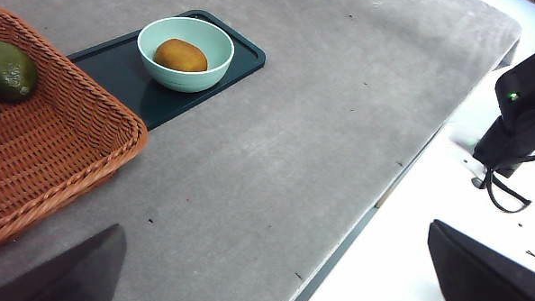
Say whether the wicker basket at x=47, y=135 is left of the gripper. yes
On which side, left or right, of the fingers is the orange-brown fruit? left
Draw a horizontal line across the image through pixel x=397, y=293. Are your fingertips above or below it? above
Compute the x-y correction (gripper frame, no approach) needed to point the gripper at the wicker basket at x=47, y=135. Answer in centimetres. 25 cm to the left, 9 cm down
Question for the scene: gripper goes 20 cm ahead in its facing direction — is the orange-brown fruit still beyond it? yes
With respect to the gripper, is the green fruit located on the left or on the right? left
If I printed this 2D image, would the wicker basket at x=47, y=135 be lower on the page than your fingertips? no
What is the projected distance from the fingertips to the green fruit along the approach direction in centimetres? 32 cm
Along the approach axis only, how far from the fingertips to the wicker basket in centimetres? 31 cm
